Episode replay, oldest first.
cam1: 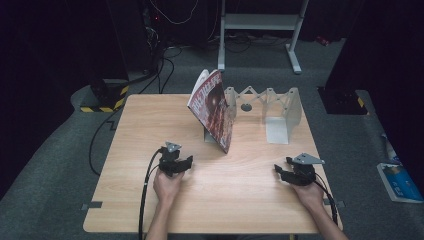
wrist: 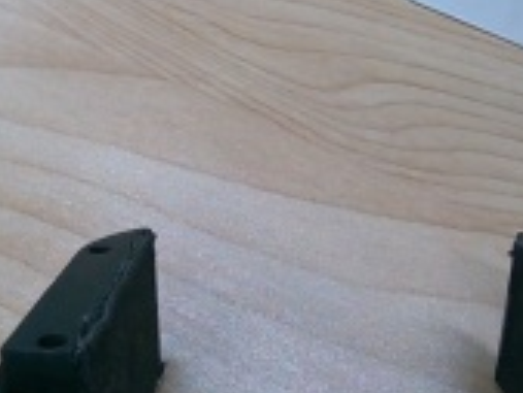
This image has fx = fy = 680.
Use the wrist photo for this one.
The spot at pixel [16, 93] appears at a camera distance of six inches.
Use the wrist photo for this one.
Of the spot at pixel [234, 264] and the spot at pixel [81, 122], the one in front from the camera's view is the spot at pixel [234, 264].
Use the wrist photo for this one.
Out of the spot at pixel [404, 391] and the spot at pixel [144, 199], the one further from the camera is the spot at pixel [144, 199].
